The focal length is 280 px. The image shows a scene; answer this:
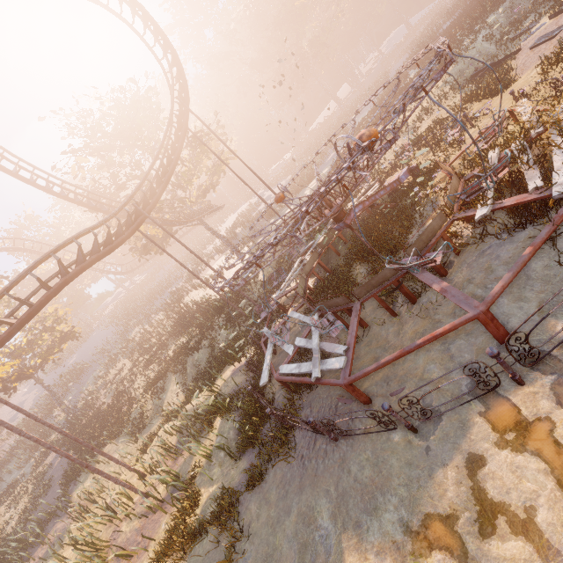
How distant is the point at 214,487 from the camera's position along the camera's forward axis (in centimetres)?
916

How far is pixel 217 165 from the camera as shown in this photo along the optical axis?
29.5m

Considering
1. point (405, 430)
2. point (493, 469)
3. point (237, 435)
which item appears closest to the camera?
point (493, 469)

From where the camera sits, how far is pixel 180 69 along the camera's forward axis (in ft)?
61.1

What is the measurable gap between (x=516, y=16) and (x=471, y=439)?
26.1 m

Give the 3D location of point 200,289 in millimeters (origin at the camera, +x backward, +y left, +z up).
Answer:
(-34438, 9955, -1022)

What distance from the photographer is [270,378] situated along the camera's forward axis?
34.5 ft

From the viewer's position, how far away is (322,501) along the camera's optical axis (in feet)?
19.5

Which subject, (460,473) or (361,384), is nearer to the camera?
(460,473)

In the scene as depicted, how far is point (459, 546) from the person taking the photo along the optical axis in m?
3.90

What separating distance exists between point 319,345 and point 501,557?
5.25 meters

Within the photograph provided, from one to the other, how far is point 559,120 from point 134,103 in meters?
29.7

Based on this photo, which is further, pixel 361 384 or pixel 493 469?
pixel 361 384

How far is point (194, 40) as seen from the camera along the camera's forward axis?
56.9 metres

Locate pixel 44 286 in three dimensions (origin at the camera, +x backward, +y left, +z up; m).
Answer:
(-11.66, 9.82, -0.20)

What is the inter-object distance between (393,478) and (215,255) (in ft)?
128

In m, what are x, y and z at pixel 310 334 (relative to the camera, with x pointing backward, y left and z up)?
(-11.44, -1.16, -2.16)

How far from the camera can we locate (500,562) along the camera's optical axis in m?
3.52

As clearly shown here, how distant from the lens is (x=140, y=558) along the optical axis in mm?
9742

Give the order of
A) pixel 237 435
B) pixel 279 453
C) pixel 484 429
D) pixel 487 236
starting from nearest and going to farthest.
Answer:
pixel 484 429 → pixel 487 236 → pixel 279 453 → pixel 237 435

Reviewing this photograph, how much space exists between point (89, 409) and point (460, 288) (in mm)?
33693

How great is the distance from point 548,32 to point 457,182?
41.2ft

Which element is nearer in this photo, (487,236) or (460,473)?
(460,473)
